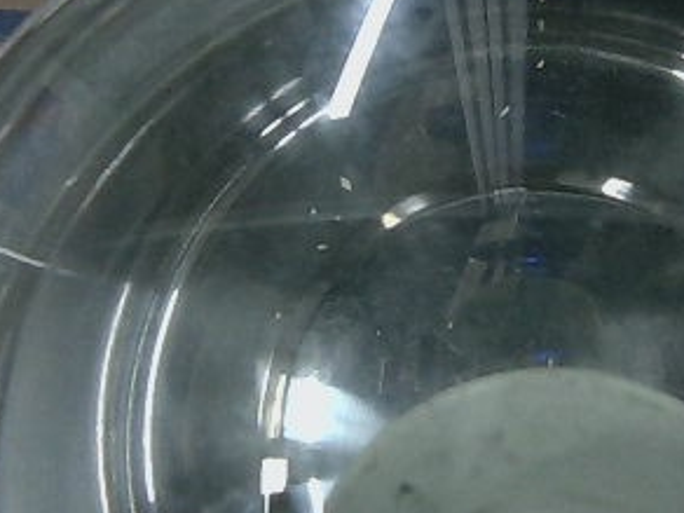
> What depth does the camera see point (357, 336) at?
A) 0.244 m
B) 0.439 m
A
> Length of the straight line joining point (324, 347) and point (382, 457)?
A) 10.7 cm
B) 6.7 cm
A
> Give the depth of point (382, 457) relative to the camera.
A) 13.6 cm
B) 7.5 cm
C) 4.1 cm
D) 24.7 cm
A
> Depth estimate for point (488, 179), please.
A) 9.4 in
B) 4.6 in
A
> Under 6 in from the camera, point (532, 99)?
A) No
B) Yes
A
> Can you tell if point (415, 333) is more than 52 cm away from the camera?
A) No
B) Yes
A
